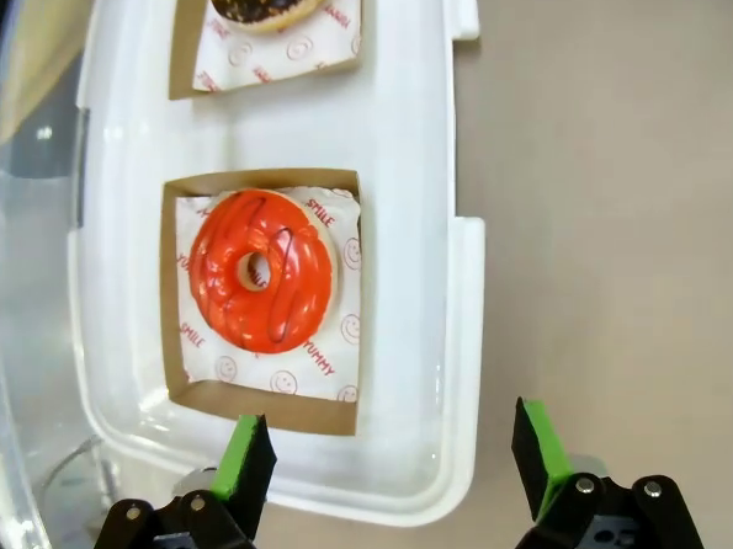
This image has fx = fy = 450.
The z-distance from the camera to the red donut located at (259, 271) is 25.1 centimeters.
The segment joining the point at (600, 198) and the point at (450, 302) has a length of 10.3 centimeters.
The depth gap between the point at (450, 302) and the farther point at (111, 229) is 8.9 centimeters.
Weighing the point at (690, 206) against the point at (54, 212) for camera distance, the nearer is the point at (690, 206).
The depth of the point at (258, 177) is 24.2 centimeters.
